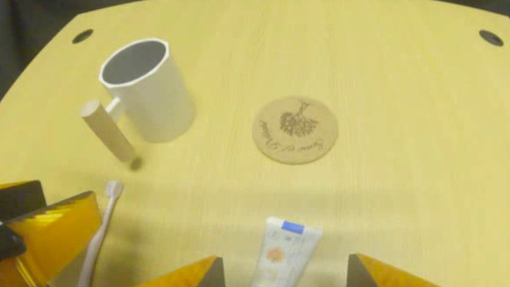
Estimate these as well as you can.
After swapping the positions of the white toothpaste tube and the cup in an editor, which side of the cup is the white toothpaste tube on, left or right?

left

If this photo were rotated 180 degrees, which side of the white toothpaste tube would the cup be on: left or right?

right

